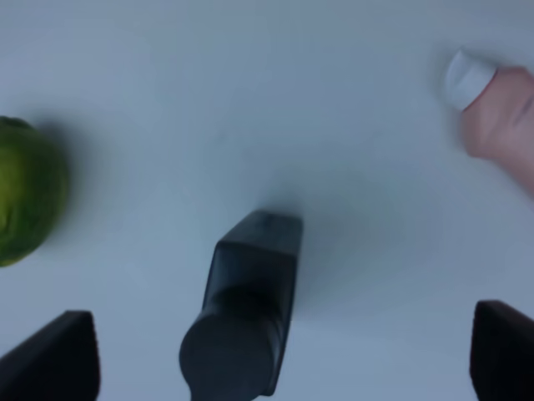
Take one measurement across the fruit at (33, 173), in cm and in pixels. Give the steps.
Actual size ≈ 6.8 cm
Edges: (33, 129), (33, 250)
Apparent size = 250 - 129 = 121 px
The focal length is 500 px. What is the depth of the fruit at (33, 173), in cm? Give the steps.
Distance = focal length · actual size / apparent size = 500 · 6.8 / 121 = 28.1 cm
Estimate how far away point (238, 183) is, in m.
0.30
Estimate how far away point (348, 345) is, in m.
0.31
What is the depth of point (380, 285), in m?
0.31
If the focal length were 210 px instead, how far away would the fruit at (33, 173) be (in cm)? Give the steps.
Distance = focal length · actual size / apparent size = 210 · 6.8 / 121 = 11.8 cm
